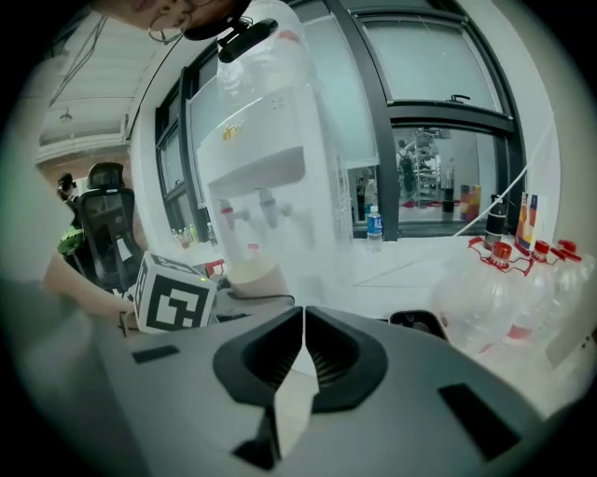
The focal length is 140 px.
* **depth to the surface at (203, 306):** 11cm
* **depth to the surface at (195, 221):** 127cm
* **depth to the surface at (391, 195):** 59cm
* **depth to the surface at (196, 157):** 110cm
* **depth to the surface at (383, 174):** 58cm
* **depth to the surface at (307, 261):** 26cm
